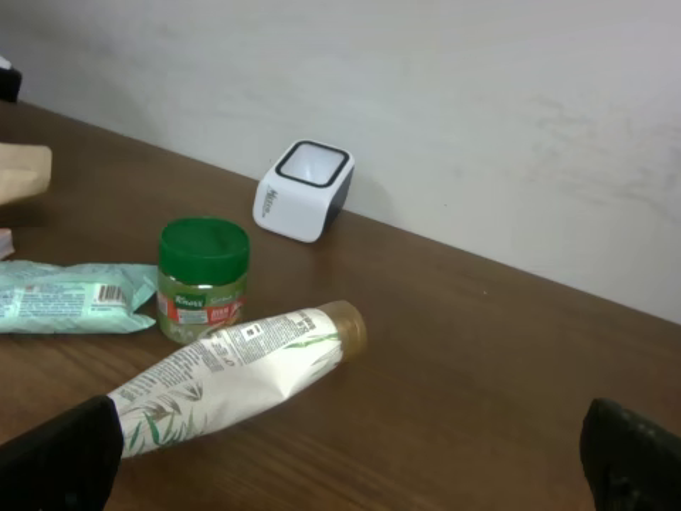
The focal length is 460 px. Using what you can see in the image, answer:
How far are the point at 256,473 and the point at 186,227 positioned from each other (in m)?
0.18

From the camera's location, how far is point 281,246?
536mm

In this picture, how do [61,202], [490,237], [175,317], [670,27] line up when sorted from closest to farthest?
[175,317], [670,27], [61,202], [490,237]

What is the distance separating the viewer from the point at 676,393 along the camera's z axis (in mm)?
437

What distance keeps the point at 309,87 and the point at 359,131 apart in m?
0.09

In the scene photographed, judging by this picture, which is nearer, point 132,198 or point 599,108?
point 599,108

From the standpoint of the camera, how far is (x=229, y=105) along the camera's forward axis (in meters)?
0.68

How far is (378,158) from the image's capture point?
625 mm

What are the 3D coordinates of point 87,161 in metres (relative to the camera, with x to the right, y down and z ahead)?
(-0.354, -0.132, 0.642)

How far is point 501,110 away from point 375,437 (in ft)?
1.35

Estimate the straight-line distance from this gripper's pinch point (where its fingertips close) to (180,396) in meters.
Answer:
0.20

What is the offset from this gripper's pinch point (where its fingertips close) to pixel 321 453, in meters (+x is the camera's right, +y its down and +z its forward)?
(-0.013, 0.094, 0.203)

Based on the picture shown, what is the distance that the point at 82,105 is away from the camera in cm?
77.9

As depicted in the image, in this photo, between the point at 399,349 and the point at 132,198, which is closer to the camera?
the point at 399,349

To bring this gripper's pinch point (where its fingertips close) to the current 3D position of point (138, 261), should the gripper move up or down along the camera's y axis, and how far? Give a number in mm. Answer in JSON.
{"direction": "up", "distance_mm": 28}

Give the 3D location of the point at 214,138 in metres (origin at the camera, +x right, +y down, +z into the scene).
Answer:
(-0.193, -0.180, 0.708)

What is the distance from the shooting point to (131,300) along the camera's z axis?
345 mm

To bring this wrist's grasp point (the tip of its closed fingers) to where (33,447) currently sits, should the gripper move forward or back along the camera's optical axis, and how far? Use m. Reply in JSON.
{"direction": "back", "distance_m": 0.024}

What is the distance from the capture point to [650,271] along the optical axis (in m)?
0.56

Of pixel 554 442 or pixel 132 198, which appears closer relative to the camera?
pixel 554 442

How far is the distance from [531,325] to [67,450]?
487 millimetres

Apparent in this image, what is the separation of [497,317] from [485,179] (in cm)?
18.7

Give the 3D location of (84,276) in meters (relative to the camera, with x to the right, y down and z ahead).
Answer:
(-0.190, 0.015, 0.342)

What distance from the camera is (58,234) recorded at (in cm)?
46.4

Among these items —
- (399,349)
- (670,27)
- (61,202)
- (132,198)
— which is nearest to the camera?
(399,349)

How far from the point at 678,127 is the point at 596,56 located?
118 millimetres

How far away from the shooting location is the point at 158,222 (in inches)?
20.86
